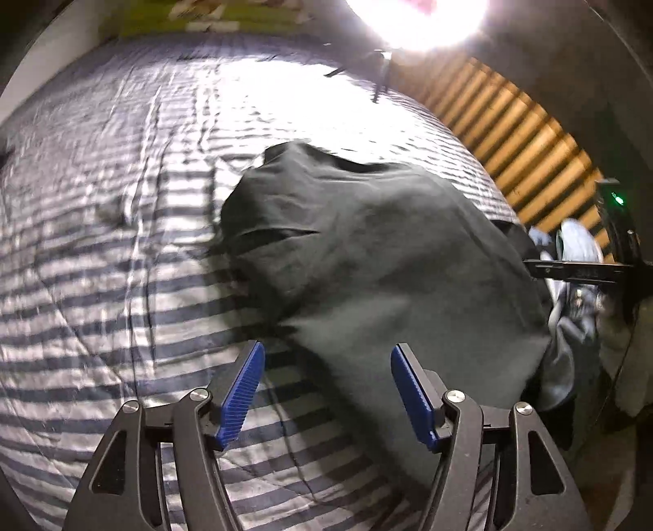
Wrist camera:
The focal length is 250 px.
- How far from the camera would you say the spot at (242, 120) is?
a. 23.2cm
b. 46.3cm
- a. 23.2cm
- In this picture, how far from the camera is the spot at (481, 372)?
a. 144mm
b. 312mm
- a. 144mm
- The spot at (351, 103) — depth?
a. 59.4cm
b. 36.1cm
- b. 36.1cm
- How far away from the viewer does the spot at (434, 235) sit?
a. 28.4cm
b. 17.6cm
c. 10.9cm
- b. 17.6cm
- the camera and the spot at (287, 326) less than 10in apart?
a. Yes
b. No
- a. Yes
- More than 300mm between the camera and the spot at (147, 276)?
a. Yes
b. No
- b. No
